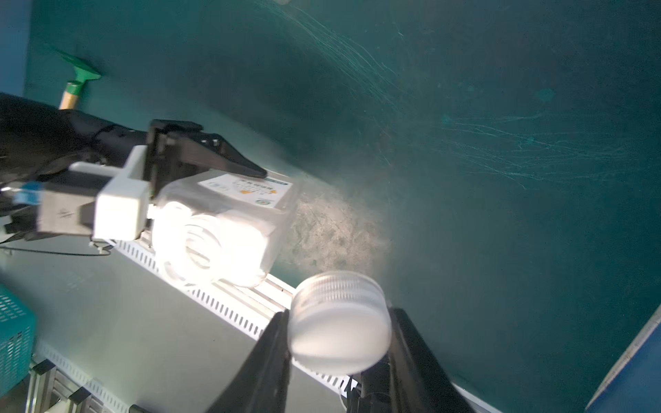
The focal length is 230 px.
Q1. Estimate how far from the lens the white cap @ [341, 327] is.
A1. 0.078m.

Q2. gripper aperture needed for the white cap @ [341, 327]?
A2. 0.036m.

